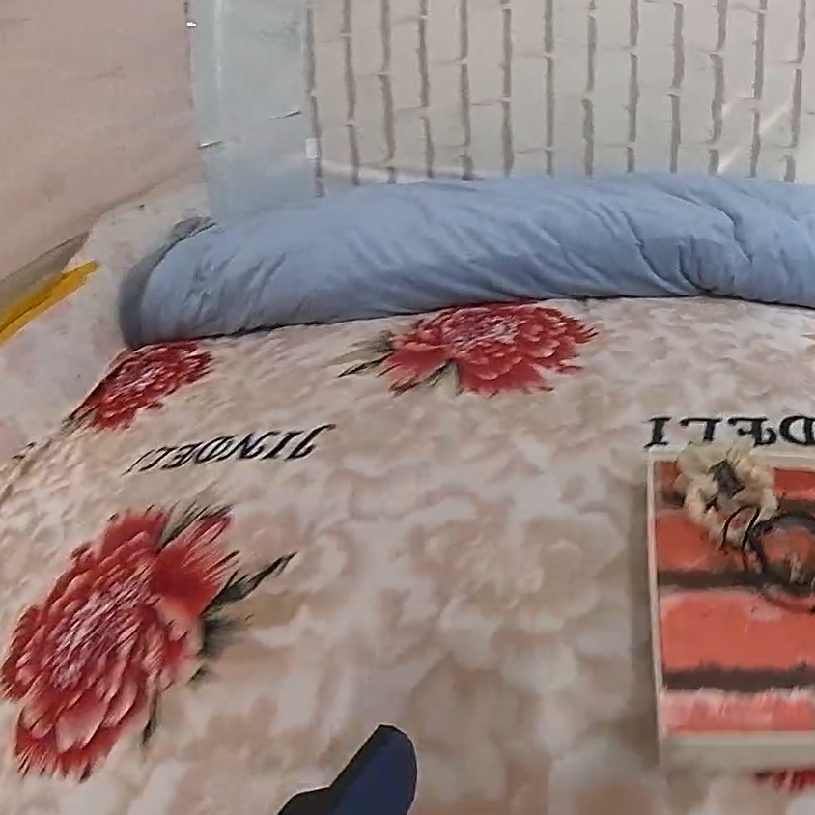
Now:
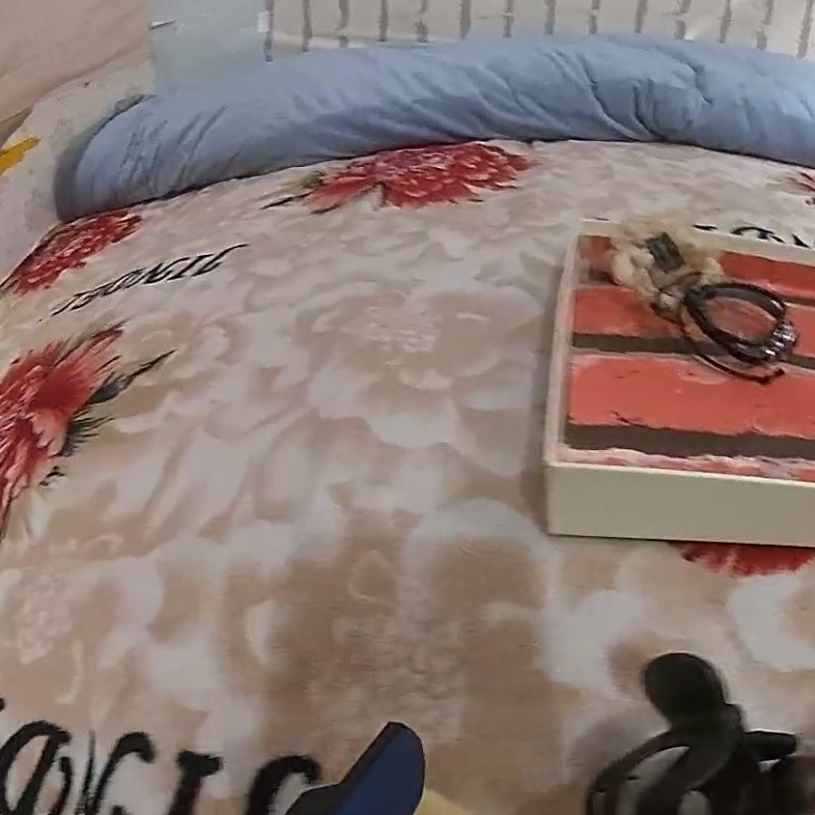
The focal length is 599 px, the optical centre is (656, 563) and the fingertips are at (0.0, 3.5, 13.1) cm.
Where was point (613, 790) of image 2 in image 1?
out of view
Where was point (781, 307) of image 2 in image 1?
out of view
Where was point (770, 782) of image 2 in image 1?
out of view
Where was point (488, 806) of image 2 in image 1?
out of view
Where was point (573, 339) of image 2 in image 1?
[658, 580]
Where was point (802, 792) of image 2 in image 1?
out of view
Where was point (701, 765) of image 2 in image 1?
out of view
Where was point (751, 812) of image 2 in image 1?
out of view
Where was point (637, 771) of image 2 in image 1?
out of view
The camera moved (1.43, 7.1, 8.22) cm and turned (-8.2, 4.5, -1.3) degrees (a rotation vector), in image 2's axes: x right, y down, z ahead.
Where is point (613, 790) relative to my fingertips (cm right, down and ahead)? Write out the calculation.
In image 1: out of view, so can't triangulate
Depth by eye: about 14.3 cm
Right of the camera: about -1.1 cm
Down from the camera: about 5.7 cm
From the fingertips = (right, down, depth) - fingertips = (-1.1, 5.7, 14.3) - (0.0, 3.5, 13.1) = (-1.1, 2.2, 1.2) cm
Is that point where the fingertips would close? no
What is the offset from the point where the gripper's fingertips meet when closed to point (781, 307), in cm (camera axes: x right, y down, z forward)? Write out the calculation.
In image 1: out of view, so can't triangulate
Depth by eye: about 31.2 cm
Right of the camera: about 7.1 cm
Down from the camera: about -14.5 cm
From the fingertips = (right, down, depth) - fingertips = (7.1, -14.5, 31.2) - (0.0, 3.5, 13.1) = (7.1, -18.0, 18.1) cm
Is that point where the fingertips would close? no
